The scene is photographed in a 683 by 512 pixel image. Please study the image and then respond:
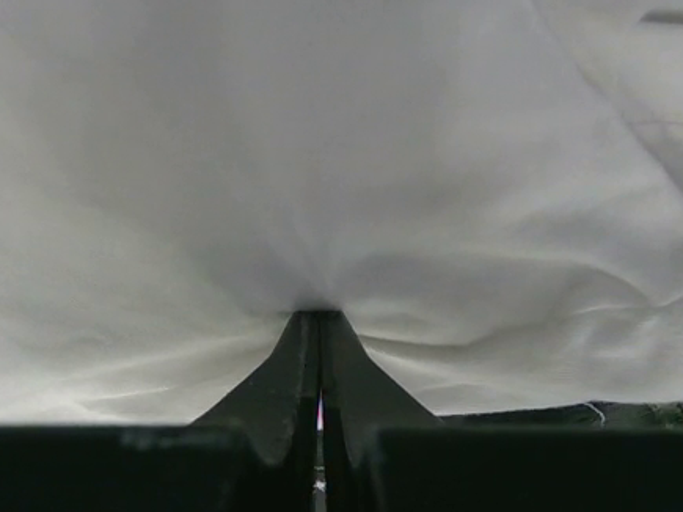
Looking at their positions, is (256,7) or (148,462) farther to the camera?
(256,7)

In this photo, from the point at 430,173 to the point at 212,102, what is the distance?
4.4 cm

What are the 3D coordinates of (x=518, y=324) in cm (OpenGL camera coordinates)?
(4.4, -1.7, -15.4)

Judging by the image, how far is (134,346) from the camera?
0.149 metres

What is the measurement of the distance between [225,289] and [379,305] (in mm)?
36

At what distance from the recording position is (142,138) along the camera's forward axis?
0.109 meters

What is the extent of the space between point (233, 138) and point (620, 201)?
80 millimetres

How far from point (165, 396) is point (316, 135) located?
0.090 m

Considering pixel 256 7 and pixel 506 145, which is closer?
pixel 256 7

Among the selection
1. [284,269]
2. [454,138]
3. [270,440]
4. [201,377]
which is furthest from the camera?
[201,377]

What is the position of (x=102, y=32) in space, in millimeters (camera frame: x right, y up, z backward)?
(-37, 35, -94)

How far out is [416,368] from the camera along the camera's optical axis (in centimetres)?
16.1

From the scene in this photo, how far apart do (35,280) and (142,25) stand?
0.063m

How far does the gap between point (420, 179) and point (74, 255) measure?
73 millimetres

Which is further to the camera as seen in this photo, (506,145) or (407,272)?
(407,272)

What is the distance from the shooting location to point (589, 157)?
0.122m

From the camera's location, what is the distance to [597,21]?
10.5cm

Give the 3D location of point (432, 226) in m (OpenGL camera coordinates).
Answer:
(0.019, 0.006, -0.132)

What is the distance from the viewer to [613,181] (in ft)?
0.410

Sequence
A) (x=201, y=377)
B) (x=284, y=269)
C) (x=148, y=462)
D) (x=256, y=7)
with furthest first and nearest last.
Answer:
(x=201, y=377) → (x=284, y=269) → (x=256, y=7) → (x=148, y=462)

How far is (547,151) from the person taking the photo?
0.395ft

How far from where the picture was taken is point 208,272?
13.6 centimetres

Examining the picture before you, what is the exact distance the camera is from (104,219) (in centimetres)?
12.2
